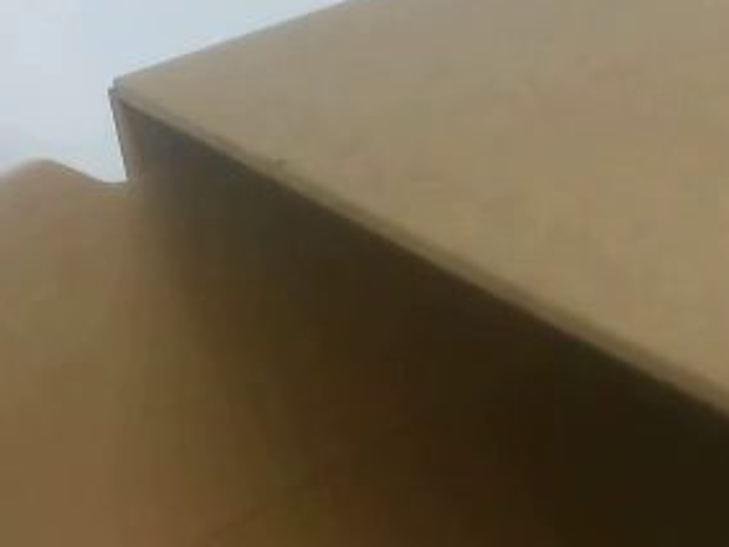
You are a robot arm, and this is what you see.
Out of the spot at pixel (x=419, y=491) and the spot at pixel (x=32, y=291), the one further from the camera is the spot at pixel (x=419, y=491).
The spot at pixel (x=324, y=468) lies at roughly 45.6 cm from the camera.
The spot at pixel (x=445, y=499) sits 44.9 cm from the camera.
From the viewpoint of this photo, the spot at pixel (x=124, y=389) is 41.5 cm away.
